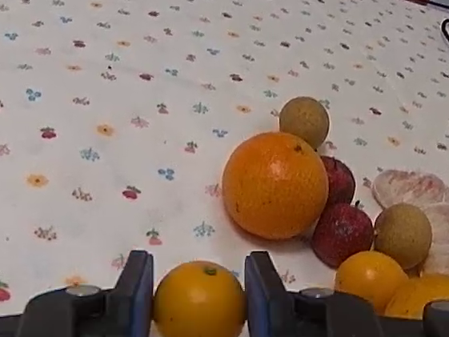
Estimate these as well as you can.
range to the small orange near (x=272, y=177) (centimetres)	22
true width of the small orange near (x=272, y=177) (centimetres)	4
